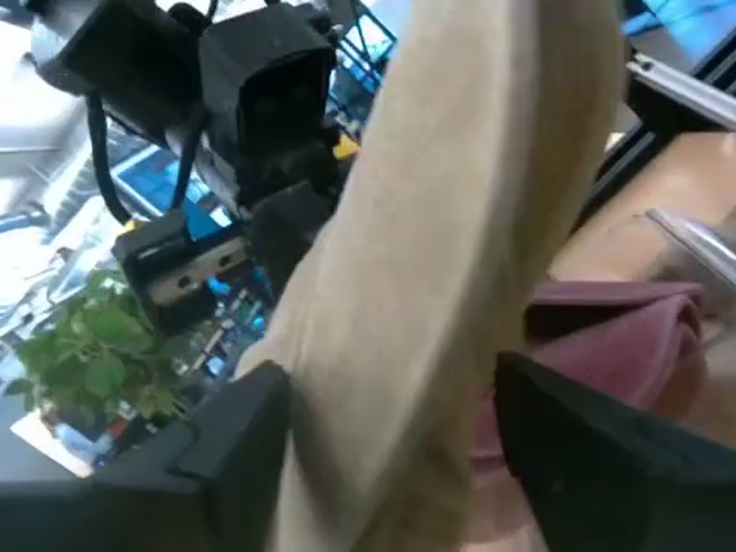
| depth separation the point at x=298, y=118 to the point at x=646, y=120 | 406 mm |
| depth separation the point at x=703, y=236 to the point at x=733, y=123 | 207 mm |
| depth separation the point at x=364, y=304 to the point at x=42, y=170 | 3453 mm |
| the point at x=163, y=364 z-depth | 612 mm |
